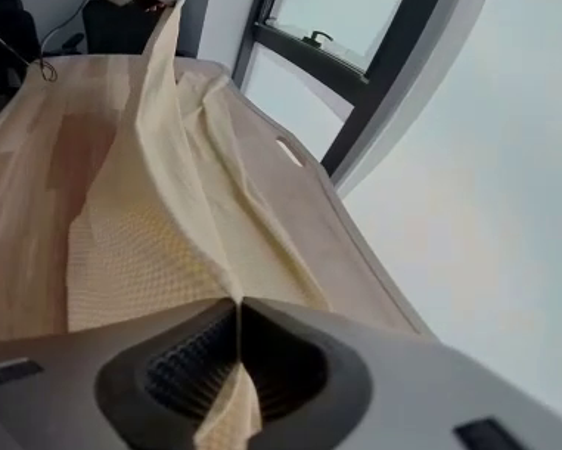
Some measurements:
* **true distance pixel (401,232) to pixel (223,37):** 51 in
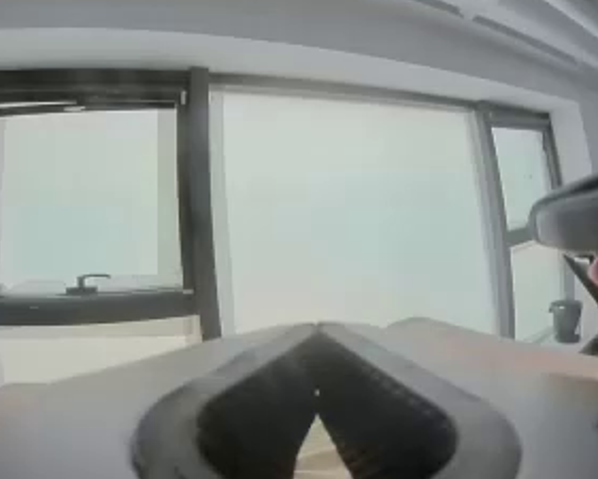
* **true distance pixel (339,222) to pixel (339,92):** 24 in
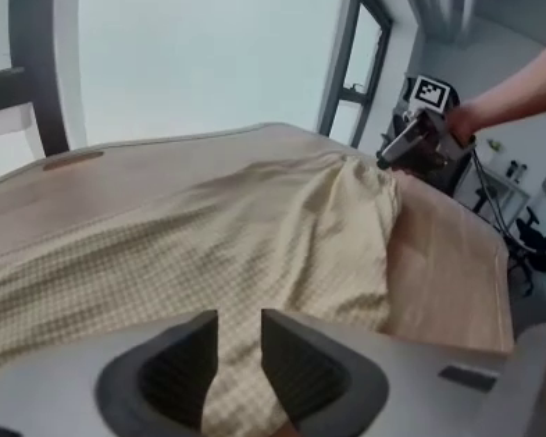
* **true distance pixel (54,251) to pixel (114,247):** 3 in
